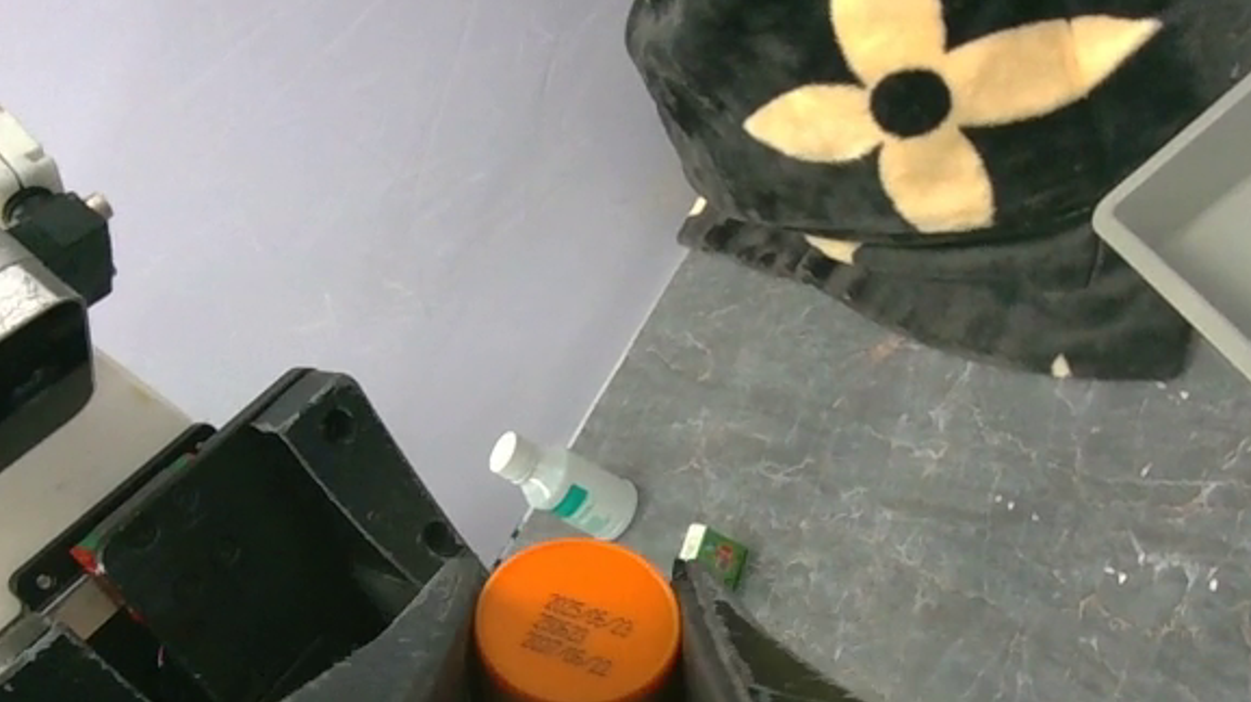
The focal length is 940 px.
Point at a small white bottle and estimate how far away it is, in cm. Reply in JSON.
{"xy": [571, 488], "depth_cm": 61.3}
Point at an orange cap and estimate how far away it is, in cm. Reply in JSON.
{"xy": [577, 625], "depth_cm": 12.1}
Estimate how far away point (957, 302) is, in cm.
46.2
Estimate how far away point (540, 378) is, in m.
0.806
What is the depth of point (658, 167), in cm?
77.3
